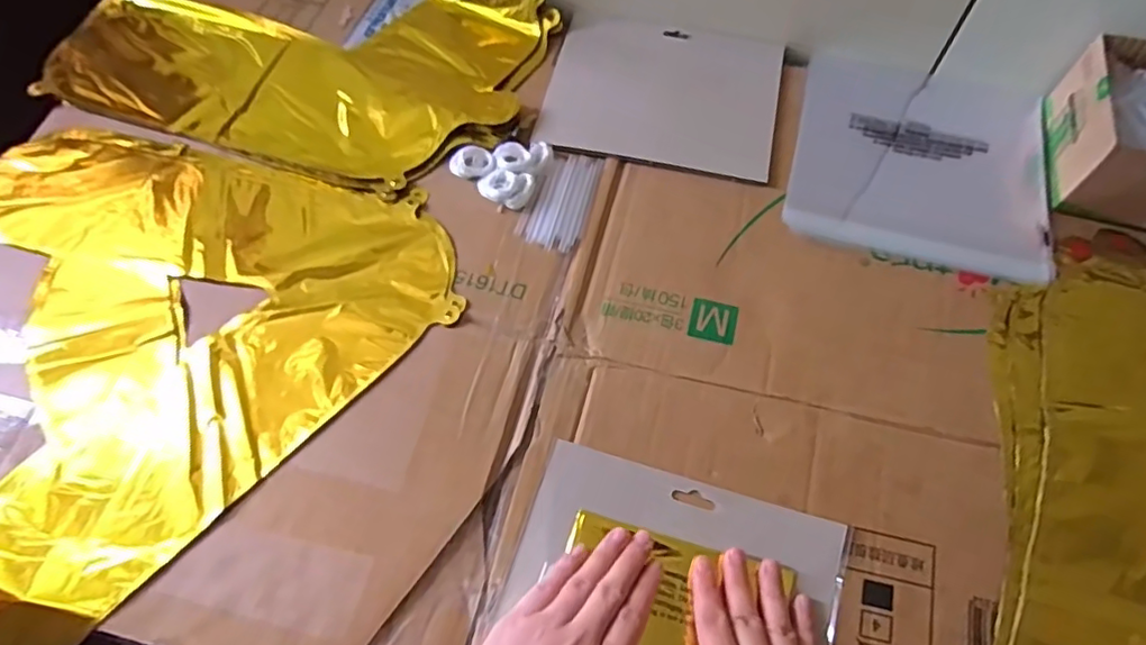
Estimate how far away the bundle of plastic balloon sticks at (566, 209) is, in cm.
49.9
